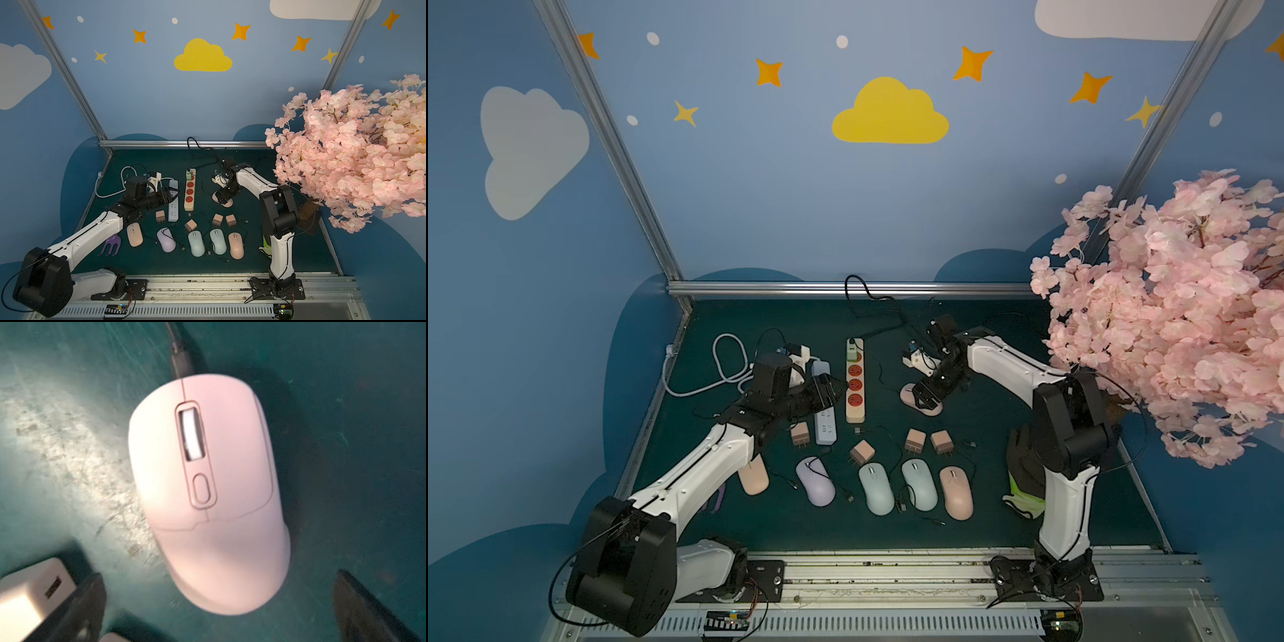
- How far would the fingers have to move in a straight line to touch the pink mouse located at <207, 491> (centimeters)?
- Straight-line range from the fingertips to the pink mouse located at <207, 491>: 3.6 centimeters.
